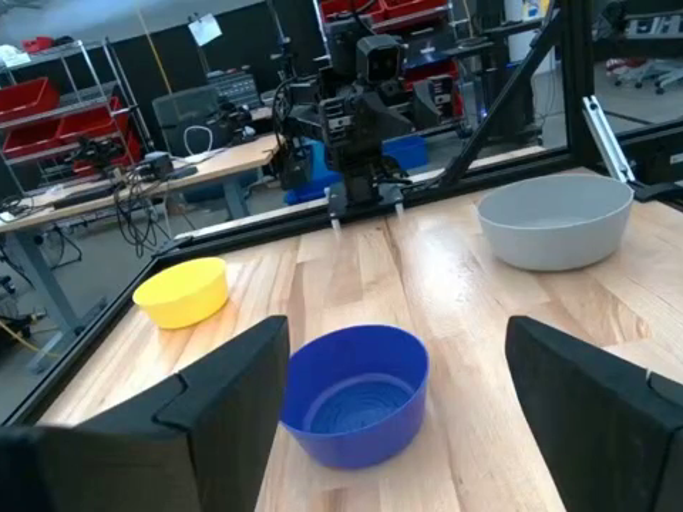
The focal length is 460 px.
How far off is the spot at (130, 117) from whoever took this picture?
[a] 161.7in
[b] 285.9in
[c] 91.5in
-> a
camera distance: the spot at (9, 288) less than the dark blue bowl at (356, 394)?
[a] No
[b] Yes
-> a
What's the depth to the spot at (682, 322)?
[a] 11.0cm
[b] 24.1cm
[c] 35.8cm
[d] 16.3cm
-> c
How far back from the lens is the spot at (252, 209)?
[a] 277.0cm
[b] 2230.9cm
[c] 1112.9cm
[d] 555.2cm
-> a
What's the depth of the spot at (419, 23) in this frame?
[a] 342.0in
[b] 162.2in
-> b
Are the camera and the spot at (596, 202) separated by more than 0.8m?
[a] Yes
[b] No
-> b
